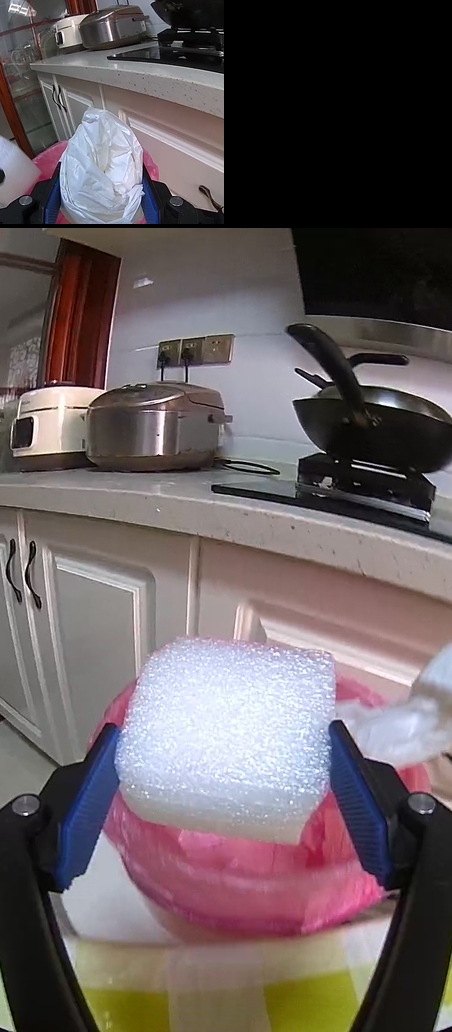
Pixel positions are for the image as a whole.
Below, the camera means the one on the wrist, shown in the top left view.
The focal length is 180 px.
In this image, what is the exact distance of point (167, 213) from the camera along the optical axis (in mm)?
69

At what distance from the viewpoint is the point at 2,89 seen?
1.052 meters

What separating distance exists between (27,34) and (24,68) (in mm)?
259

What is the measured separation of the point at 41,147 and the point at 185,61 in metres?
1.353

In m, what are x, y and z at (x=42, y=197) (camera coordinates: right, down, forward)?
(-0.034, 0.042, 0.076)

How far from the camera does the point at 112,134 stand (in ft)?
0.336

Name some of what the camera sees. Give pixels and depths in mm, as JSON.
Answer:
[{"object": "crumpled plastic bag", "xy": [101, 175], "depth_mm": 89}]

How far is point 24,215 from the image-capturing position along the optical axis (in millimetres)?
60

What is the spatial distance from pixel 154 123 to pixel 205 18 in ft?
0.970

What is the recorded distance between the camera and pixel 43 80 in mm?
949

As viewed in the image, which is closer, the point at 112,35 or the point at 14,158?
the point at 14,158

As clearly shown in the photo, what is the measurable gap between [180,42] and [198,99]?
0.357 metres

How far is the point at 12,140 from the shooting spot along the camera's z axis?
1.818 meters

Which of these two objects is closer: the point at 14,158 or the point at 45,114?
the point at 14,158

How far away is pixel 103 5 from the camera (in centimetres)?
114.0

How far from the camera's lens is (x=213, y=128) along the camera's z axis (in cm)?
23.5

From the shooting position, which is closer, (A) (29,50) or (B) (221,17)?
(B) (221,17)

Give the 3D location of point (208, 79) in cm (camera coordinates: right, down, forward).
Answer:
(13.4, -4.6, 21.8)
